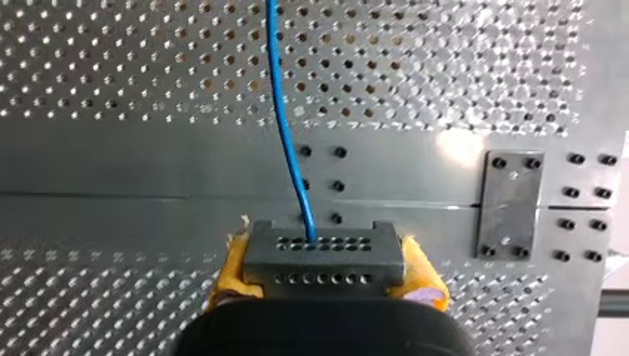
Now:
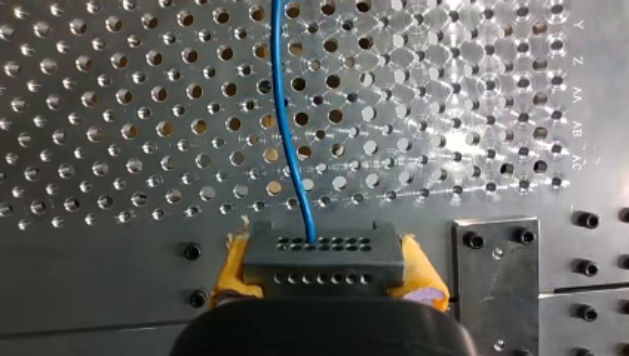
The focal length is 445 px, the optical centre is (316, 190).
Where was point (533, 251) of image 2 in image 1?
[538, 176]
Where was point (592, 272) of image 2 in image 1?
[575, 196]
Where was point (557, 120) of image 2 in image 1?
[566, 87]
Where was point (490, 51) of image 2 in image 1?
[528, 33]
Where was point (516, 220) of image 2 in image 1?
[530, 152]
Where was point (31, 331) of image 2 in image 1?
[184, 194]
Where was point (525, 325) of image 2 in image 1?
[526, 227]
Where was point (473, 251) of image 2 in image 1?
[498, 171]
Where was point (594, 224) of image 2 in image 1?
[580, 163]
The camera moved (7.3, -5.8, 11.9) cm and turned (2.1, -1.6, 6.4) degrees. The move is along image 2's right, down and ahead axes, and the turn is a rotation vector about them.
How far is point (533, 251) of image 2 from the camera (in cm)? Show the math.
In image 1: (538, 176)
Lens distortion: small
Corrected for the turn = (538, 176) rotated by (-2.1, 1.6, -6.4) degrees = (551, 167)
Shift in y = 167 - 251 = -84 px
Pixels from centre = 167 - 190 = -23 px
Depth = (focal length × move down - pixels from centre × move ahead) / shift = (445 × (-5.8) - (-23) × 11.9) / (-84) = (-2581 - (-273.7)) / (-84) = -2307.3 / (-84) = 27.5 cm
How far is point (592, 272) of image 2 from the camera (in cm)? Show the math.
In image 1: (575, 196)
Lens distortion: small
Corrected for the turn = (575, 196) rotated by (-2.1, 1.6, -6.4) degrees = (592, 182)
Shift in y = 182 - 272 = -90 px
Pixels from centre = 182 - 190 = -8 px
Depth = (focal length × move down - pixels from centre × move ahead) / shift = (445 × (-5.8) - (-8) × 11.9) / (-90) = (-2581 - (-95.2)) / (-90) = -2485.8 / (-90) = 27.6 cm
